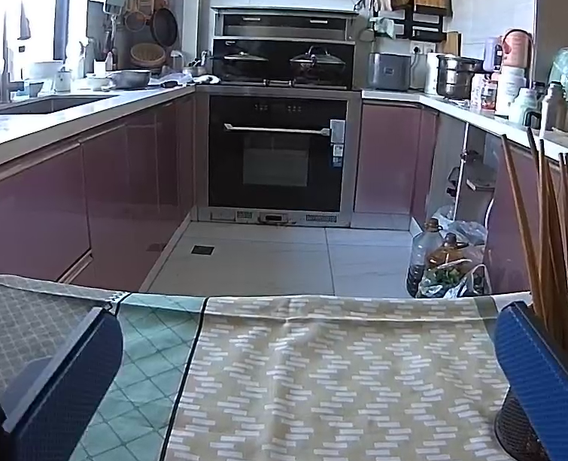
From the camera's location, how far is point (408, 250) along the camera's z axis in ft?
7.873

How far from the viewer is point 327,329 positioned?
0.424 metres

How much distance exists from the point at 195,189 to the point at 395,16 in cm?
167.3

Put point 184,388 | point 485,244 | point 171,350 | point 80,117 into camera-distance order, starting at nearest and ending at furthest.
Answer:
point 184,388, point 171,350, point 80,117, point 485,244

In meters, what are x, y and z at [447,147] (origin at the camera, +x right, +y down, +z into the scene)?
(0.764, -0.382, 2.050)

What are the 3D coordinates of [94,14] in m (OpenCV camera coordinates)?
(-1.038, -1.126, 2.143)

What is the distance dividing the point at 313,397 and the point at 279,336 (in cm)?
8.5

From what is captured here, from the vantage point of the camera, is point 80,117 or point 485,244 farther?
point 485,244

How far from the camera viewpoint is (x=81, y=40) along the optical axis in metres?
2.108

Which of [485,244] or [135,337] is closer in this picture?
[135,337]

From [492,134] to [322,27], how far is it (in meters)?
1.557

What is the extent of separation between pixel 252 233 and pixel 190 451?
227.7 cm

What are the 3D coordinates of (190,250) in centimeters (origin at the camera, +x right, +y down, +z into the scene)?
(-47.3, 10.3, 232.4)

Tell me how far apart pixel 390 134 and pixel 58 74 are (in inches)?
68.06

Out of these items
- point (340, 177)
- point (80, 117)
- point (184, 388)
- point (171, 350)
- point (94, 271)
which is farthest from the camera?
point (340, 177)

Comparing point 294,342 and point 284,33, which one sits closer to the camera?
point 294,342

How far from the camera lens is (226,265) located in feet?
7.232

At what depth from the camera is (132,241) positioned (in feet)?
5.328

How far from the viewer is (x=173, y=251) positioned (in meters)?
2.301

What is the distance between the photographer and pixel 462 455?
27.6 centimetres

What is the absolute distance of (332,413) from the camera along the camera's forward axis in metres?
0.325

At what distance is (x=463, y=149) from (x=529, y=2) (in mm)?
736

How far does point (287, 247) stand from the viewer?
2403 mm
